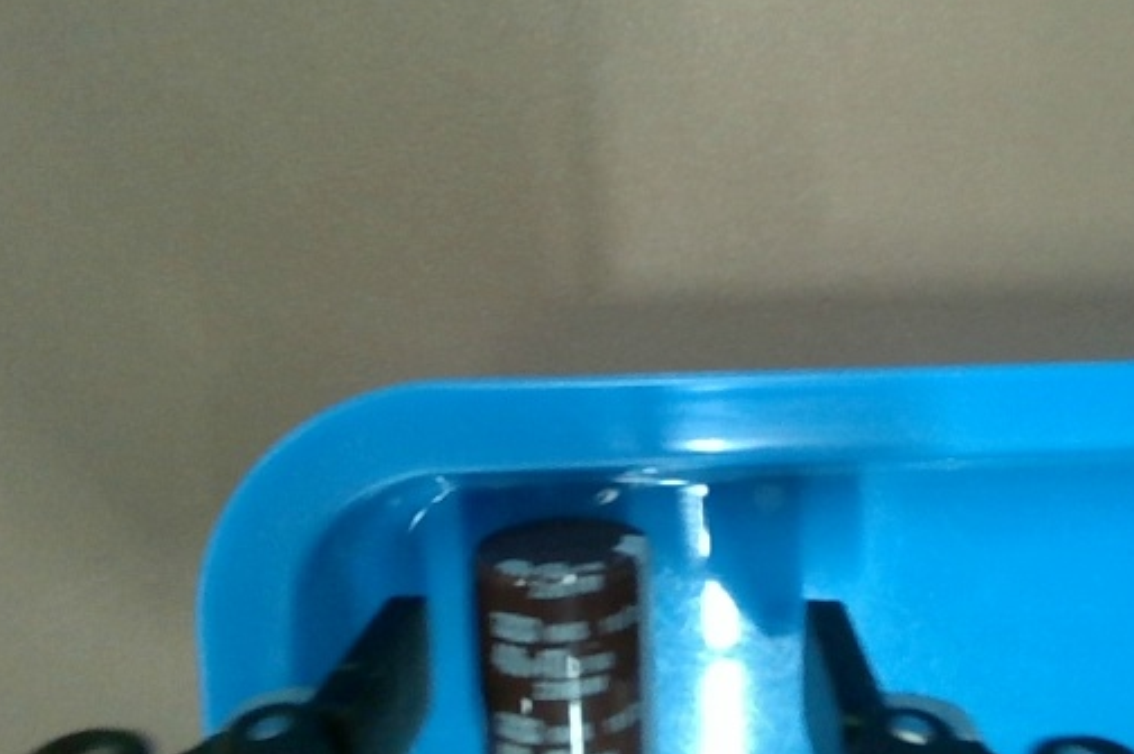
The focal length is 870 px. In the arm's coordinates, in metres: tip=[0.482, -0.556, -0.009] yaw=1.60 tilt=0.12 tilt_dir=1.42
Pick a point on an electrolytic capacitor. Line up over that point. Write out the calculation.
Electrolytic capacitor: at (564, 685)
Where the gripper would land: (612, 670)
Offset right in the picture: about -0.009 m
Offset up in the picture: about 0.015 m
Picture right, in the arm's axes = (cos(yaw), sin(yaw)) = (cos(1.60), sin(1.60)) = (-0.029, 1.000)
Picture up, in the arm's axes = (-sin(yaw), cos(yaw)) = (-1.000, -0.029)
Move = offset right * picture right + offset up * picture up = -0.009 * (-0.029, 1.000) + 0.015 * (-1.000, -0.029) = (-0.015, -0.009) m
New position = tip + move = (0.482, -0.556) + (-0.015, -0.009) = (0.467, -0.565) m
Length of the move = sqrt((-0.015)^2 + (-0.009)^2) = 0.017 m
Lined up before moving (within 0.02 m)? 0.017 < 0.02, so yes
